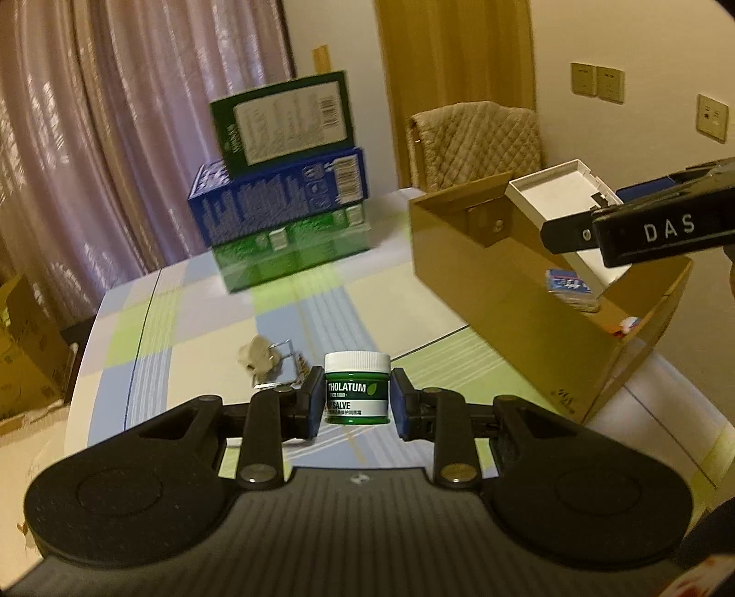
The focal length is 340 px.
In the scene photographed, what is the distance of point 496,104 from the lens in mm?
733

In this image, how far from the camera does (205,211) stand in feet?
1.530

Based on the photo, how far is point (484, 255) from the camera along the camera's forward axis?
334mm

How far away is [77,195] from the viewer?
3.526 ft

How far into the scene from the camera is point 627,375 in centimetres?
28.3

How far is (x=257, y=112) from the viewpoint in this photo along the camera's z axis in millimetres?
418

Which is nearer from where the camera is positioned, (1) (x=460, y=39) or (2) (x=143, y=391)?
(2) (x=143, y=391)

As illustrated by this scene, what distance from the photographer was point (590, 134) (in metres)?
0.702

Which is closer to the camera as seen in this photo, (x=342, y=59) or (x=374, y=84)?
(x=374, y=84)

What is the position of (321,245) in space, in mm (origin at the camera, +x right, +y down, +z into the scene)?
(-64, -77, 566)

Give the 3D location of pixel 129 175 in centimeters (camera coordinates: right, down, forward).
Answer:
(-94.9, -48.1, 112.4)

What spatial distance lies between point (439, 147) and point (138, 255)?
134.0cm

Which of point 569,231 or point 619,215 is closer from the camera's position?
point 619,215

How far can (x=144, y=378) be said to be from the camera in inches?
16.80

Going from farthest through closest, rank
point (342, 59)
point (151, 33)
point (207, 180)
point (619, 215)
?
1. point (151, 33)
2. point (342, 59)
3. point (207, 180)
4. point (619, 215)

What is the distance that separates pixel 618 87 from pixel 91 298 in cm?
220.1

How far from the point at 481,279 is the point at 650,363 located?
0.845ft

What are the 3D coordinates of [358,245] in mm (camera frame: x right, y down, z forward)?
(-3, -81, 592)

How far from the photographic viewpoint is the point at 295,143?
1.522ft

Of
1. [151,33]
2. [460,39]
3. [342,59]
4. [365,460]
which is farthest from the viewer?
[151,33]

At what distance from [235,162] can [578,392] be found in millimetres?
509

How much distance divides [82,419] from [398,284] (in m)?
0.540

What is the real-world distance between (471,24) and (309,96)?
1.821 ft
